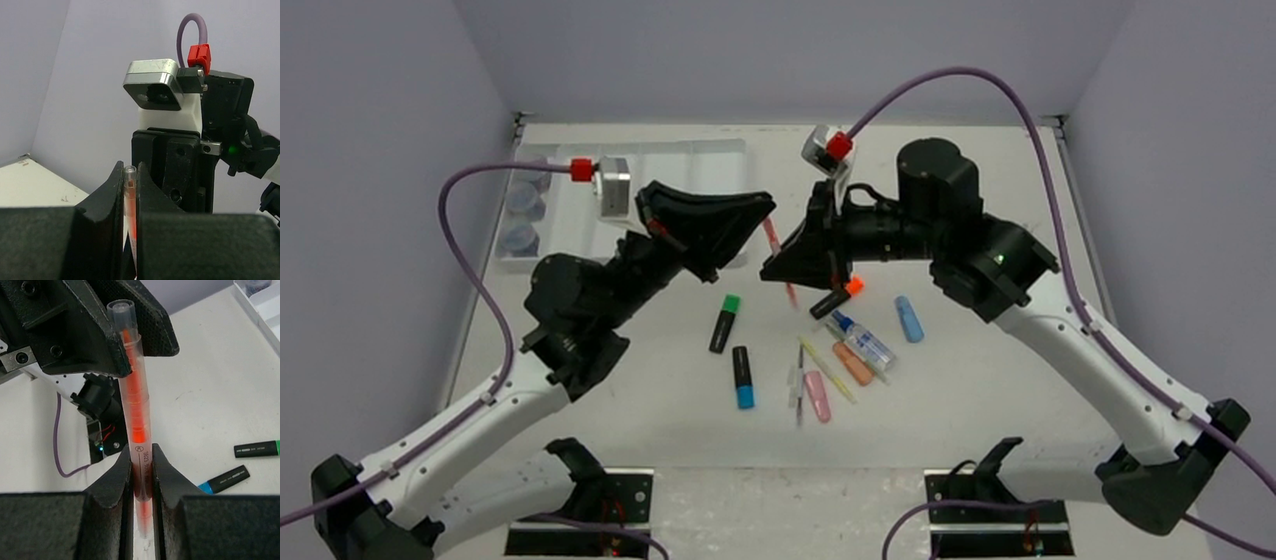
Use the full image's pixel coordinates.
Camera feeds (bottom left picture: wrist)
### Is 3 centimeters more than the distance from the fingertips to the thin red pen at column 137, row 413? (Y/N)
N.

